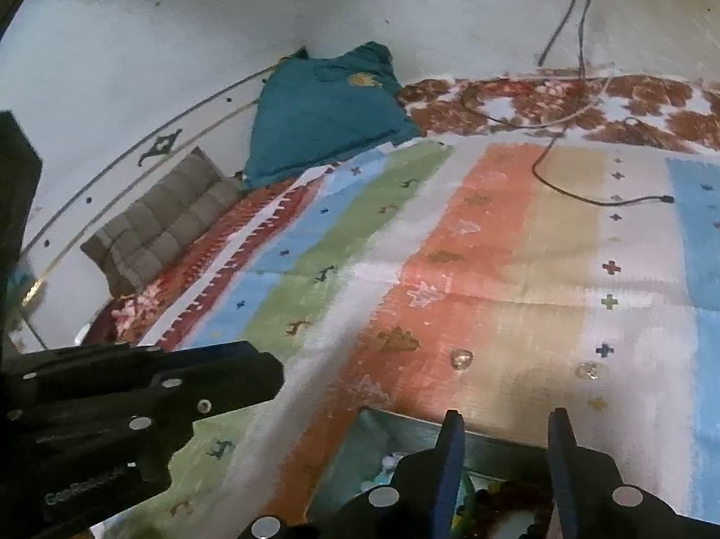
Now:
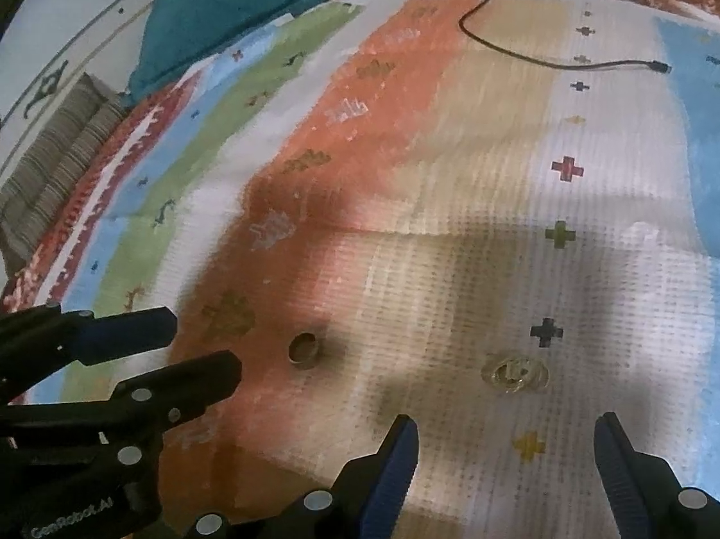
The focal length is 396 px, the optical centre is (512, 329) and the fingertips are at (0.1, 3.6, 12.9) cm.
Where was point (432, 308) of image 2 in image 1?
[539, 340]
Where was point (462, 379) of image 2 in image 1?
[559, 373]
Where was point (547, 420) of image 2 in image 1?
[608, 391]
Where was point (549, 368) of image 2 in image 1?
[607, 367]
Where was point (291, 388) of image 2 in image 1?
[450, 379]
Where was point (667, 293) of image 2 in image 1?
[669, 326]
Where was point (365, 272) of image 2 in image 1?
[496, 321]
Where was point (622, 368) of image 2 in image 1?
[647, 365]
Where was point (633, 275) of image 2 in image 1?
[650, 319]
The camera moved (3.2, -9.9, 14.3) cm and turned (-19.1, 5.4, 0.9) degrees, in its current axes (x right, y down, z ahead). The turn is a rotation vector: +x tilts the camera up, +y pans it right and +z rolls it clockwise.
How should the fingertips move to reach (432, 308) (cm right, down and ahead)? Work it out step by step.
Same point in image 1: (539, 340)
Lens distortion: small
Without the rotation = (539, 340) rotated by (19.1, -5.4, -0.9) degrees = (501, 204)
Shift in y = 204 − 308 = -104 px
Pixels from centre = 204 − 329 = -125 px
Depth = (focal length × move down − pixels from centre × move ahead) ÷ shift = (396 × (-9.9) − (-125) × 14.3) ÷ (-104) = (-3920.4 − (-1787.5)) ÷ (-104) = -2132.9 ÷ (-104) = 20.5 cm
Right of the camera = (x − centre x) × depth ÷ focal length = (432 − 512) × 20.5 ÷ 396 = -4.1 cm
Down from the camera = (y − centre y) × depth ÷ focal length = (308 − 329) × 20.5 ÷ 396 = -1.1 cm
Offset = (right, down, depth) − fingertips = (-4.1, -1.1, 20.5) − (0.1, 3.6, 12.9) = (-4.2, -4.7, 7.6) cm
Between the fingers? no
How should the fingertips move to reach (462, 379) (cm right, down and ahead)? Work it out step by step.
Same point in image 1: (559, 373)
Lens distortion: small
Without the rotation = (559, 373) rotated by (19.1, -5.4, -0.9) degrees = (521, 239)
Shift in y = 239 − 379 = -140 px
Pixels from centre = 239 − 329 = -90 px
Depth = (focal length × move down − pixels from centre × move ahead) ÷ shift = (396 × (-9.9) − (-90) × 14.3) ÷ (-140) = (-3920.4 − (-1287)) ÷ (-140) = -2633.4 ÷ (-140) = 18.8 cm
Right of the camera = (x − centre x) × depth ÷ focal length = (462 − 512) × 18.8 ÷ 396 = -2.4 cm
Down from the camera = (y − centre y) × depth ÷ focal length = (379 − 329) × 18.8 ÷ 396 = 2.4 cm
Offset = (right, down, depth) − fingertips = (-2.4, 2.4, 18.8) − (0.1, 3.6, 12.9) = (-2.5, -1.2, 5.9) cm
Between the fingers? no
